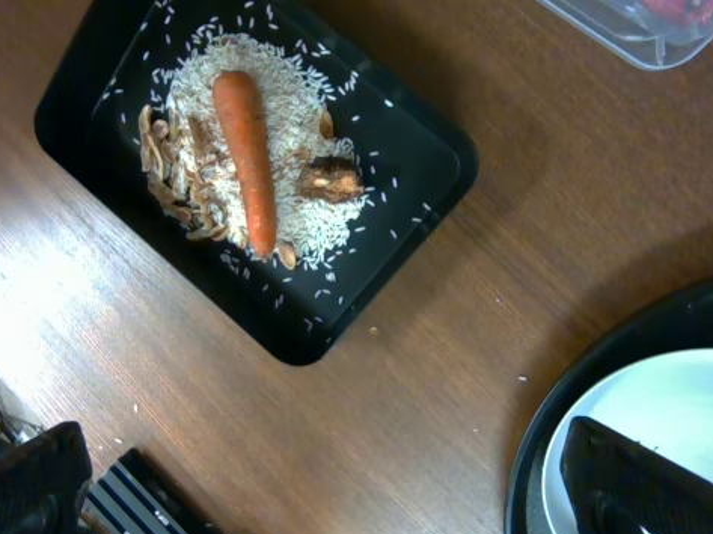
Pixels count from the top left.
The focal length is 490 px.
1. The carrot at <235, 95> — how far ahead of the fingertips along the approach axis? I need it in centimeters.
About 26.6 centimeters.
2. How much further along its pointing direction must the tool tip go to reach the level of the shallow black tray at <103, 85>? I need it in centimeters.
32.4 centimeters ahead.
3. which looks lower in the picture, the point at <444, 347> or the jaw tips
The jaw tips are lower in the picture.
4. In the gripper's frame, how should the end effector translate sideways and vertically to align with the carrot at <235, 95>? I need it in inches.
Move 2.4 inches to the left and 1.4 inches up.
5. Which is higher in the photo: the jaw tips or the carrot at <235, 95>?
In the photo, the carrot at <235, 95> appears higher than the jaw tips.
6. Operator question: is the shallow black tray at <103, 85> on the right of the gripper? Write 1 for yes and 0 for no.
0
